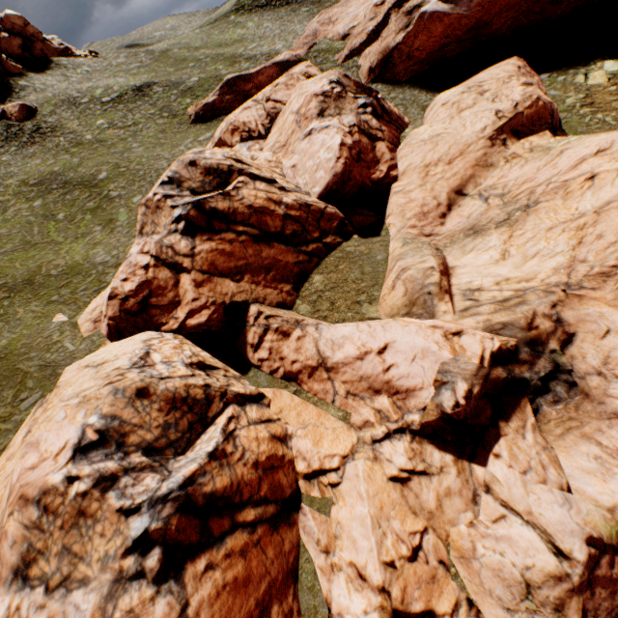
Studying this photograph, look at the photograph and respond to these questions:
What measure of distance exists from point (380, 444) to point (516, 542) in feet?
18.2

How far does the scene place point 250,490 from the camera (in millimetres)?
12227

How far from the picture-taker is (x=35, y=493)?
1002 cm

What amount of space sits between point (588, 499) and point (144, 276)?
75.6 ft

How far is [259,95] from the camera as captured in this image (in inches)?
1367

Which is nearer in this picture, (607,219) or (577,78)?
(607,219)

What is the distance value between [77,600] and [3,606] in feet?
7.75

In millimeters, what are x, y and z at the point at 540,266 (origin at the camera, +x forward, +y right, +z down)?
(15555, 11642, -2114)

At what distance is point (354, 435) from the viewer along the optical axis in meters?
14.8

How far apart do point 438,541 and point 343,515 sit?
3.76 m

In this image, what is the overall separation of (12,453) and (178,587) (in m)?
12.7

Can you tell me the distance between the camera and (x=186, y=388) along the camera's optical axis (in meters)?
13.6

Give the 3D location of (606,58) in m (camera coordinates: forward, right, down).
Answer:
(29.52, 28.45, -23.94)

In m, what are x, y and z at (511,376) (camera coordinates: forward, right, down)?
(13.49, 8.83, 2.93)

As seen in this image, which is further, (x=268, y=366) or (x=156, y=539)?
(x=268, y=366)

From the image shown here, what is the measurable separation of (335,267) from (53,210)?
3031 cm

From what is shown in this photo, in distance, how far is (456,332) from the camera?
47.4 ft

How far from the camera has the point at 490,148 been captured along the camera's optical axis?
22.4m

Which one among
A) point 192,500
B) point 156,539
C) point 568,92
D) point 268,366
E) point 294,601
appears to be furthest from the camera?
point 568,92

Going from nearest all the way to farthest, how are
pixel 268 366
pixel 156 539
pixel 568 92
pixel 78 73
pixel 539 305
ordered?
pixel 156 539 → pixel 539 305 → pixel 268 366 → pixel 568 92 → pixel 78 73

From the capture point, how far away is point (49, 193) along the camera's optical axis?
33250mm

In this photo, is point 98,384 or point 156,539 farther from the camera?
point 98,384

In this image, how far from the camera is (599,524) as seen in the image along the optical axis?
35.0 feet
